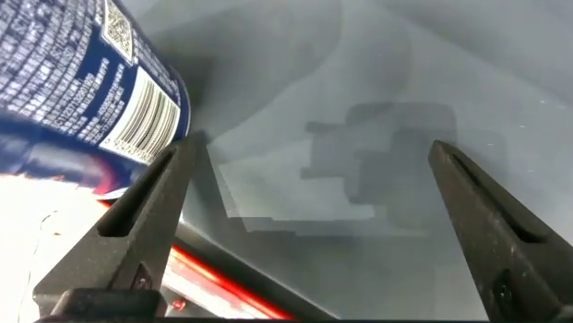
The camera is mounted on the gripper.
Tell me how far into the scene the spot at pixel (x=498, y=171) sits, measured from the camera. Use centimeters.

13cm

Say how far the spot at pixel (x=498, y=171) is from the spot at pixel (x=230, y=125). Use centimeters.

12cm

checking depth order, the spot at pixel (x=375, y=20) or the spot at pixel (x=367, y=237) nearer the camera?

The spot at pixel (x=367, y=237)

